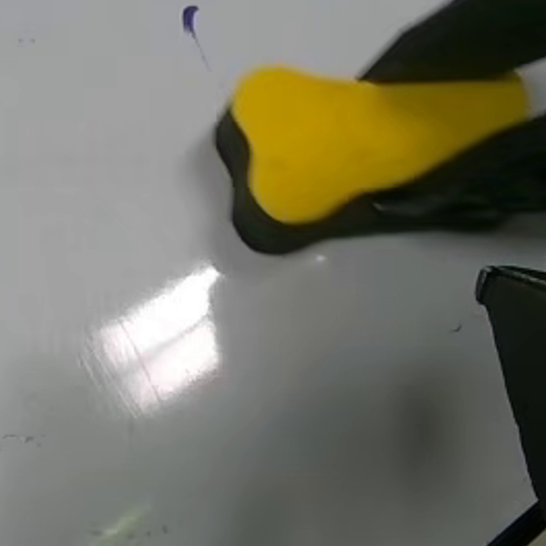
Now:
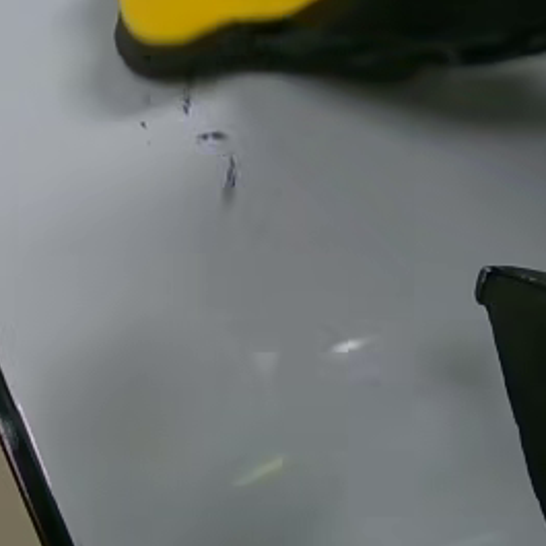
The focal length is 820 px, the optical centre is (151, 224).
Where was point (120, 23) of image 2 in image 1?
moved
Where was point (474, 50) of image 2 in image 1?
moved
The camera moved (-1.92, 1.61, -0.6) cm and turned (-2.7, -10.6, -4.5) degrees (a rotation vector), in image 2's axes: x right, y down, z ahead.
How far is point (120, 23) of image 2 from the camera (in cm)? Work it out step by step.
In image 1: it moved, so can't triangulate
Estimated depth ~ 16.1 cm
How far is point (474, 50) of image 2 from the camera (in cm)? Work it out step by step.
In image 1: it moved, so can't triangulate
Estimated depth ~ 14.0 cm
